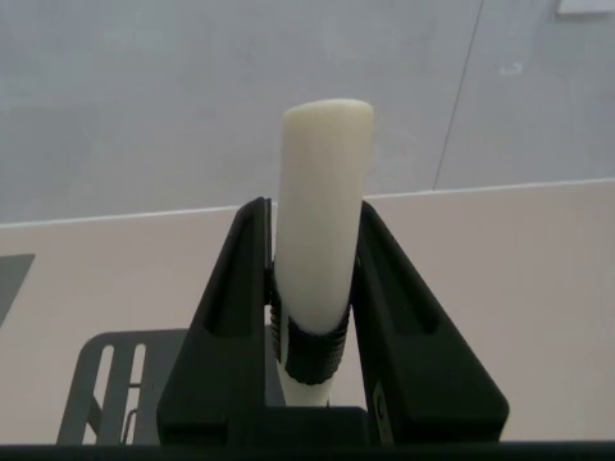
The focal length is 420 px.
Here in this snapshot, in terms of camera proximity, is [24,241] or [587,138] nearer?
[24,241]

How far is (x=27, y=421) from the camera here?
356mm

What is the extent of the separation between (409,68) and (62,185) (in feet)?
1.619

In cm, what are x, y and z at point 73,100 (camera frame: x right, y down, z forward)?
(-28.8, -16.0, 49.3)

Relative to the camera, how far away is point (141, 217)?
60.3 centimetres

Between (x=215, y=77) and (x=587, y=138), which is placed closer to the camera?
(x=215, y=77)

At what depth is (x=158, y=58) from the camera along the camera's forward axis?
19.25 inches

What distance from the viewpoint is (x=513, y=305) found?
510 mm

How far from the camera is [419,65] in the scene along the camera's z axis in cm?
56.7

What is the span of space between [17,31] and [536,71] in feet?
2.162

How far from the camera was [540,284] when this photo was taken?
54.2 centimetres

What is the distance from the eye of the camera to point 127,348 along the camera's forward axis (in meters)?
0.183

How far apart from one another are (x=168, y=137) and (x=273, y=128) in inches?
5.57

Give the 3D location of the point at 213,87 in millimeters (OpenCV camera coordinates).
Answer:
(-121, -180, 523)

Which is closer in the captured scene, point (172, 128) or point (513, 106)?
point (172, 128)

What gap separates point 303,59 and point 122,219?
0.339 meters

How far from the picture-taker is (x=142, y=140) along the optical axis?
54.0cm
